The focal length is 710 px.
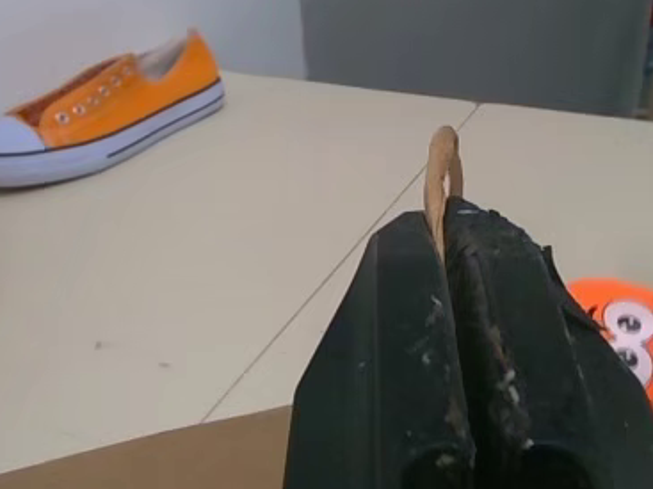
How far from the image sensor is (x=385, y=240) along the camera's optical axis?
80 mm

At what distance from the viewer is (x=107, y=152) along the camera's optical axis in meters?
0.64

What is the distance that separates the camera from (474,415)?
0.06 metres

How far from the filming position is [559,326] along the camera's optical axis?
6.6 cm

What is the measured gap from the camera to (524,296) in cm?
6.9

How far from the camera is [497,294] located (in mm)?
69

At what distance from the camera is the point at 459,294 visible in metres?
0.07

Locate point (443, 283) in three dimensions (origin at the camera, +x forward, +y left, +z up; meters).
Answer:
(0.073, -0.012, -0.004)

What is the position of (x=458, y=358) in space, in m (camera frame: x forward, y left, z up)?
(0.068, -0.013, -0.011)

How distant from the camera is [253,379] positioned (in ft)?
1.35

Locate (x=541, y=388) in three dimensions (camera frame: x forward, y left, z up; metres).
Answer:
(0.060, -0.018, -0.012)

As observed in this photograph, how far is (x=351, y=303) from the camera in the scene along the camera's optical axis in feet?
0.25
